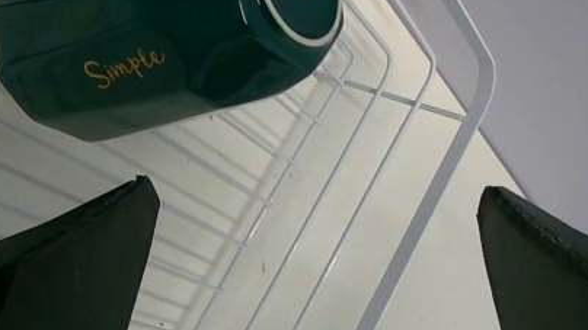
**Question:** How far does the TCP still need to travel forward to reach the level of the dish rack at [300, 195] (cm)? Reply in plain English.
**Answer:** 13.4 centimetres along the approach axis.

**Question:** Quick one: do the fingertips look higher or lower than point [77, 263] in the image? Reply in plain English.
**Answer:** In the image, the fingertips appear higher than point [77, 263].

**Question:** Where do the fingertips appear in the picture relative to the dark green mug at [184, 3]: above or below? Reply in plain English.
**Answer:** In the picture, the fingertips are below the dark green mug at [184, 3].

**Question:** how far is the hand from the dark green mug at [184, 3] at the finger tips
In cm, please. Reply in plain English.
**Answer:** 6.6 centimetres in a straight line.

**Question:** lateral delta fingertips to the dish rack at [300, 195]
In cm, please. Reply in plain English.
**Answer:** 2.2 centimetres left to line up with the dish rack at [300, 195].

